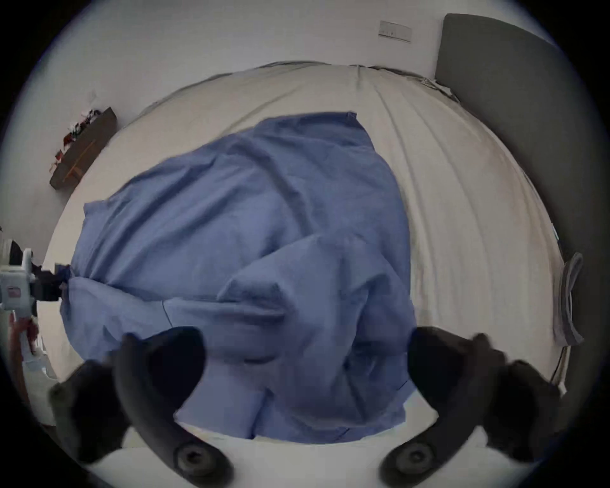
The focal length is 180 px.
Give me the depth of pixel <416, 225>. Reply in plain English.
From where the picture was taken, pixel <416, 225> is about 16.3 centimeters away.
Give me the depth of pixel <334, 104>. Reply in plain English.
From where the picture was taken, pixel <334, 104> is about 29.6 centimeters away.
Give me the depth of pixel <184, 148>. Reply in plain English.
From where the picture was taken, pixel <184, 148> is about 26.2 centimeters away.
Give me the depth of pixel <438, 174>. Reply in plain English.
From where the picture was taken, pixel <438, 174> is about 19.7 centimeters away.
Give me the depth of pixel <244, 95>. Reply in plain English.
From where the picture was taken, pixel <244, 95> is about 36.9 centimeters away.
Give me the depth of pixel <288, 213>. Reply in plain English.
From where the picture was taken, pixel <288, 213> is about 16.8 centimeters away.
